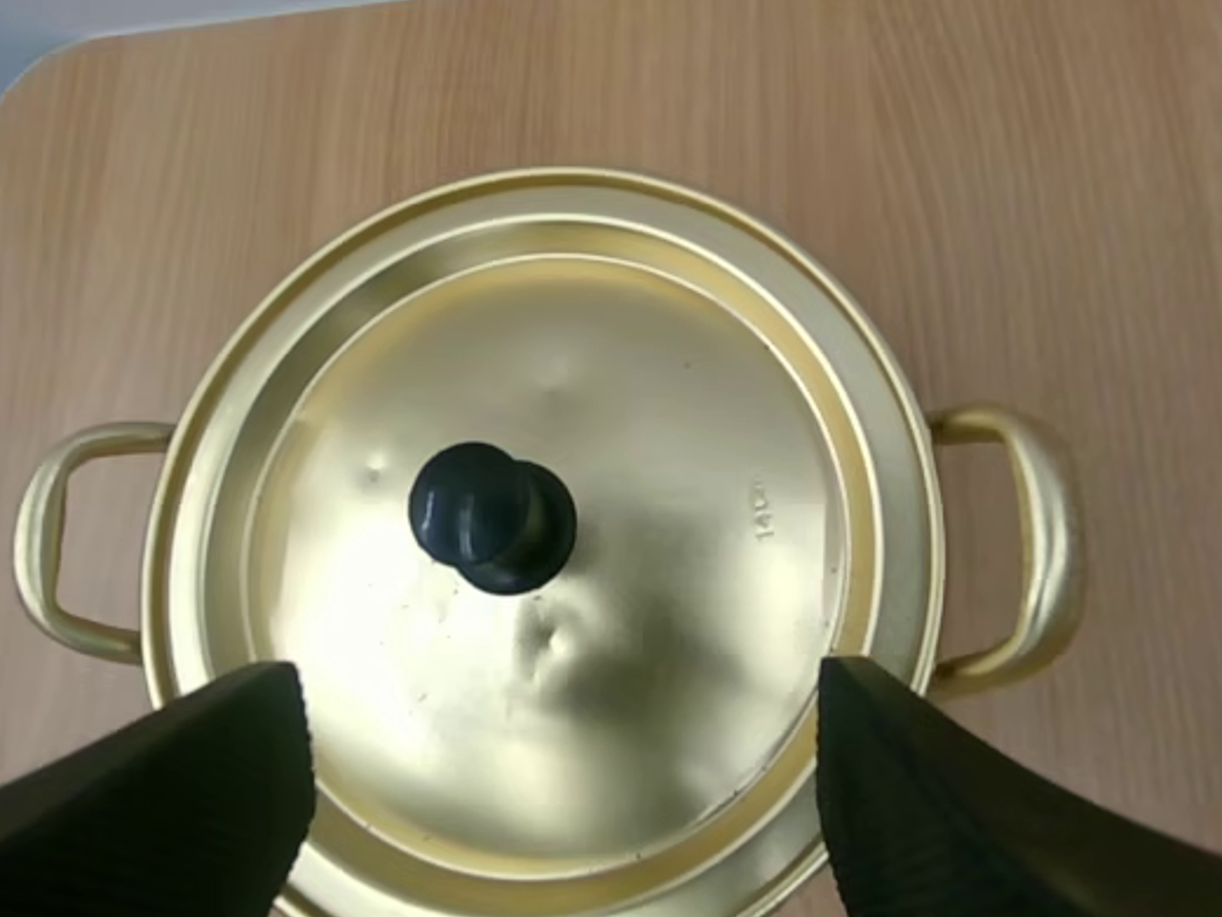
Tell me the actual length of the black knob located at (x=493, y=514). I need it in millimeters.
34
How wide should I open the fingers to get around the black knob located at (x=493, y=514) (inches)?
0.9
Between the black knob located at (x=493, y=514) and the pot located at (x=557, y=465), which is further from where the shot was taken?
pot
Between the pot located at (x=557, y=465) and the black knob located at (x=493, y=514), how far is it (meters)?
0.030
